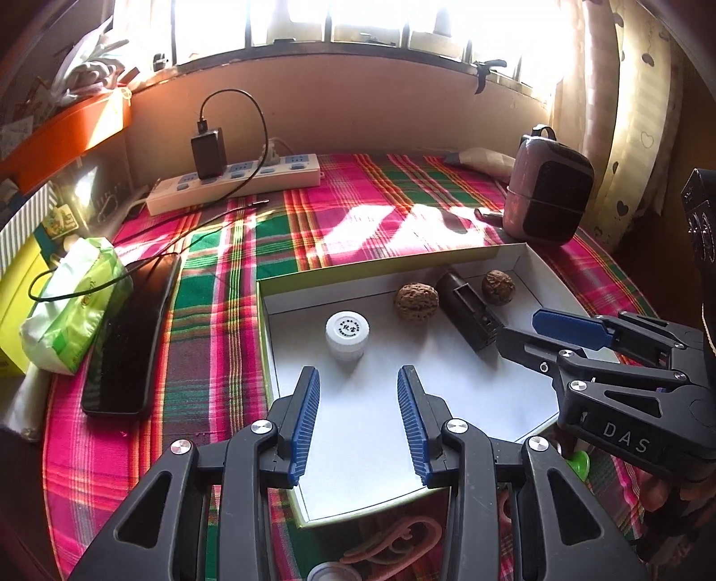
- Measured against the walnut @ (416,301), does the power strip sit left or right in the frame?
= left
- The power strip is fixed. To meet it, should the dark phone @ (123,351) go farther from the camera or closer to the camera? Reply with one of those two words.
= farther
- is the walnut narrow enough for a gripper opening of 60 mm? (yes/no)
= Yes.
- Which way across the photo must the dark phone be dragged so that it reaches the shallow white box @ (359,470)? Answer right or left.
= right
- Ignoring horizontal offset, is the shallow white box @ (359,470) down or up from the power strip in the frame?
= down
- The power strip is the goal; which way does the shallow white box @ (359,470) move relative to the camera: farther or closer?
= farther
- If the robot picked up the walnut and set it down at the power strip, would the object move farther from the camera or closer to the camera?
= farther
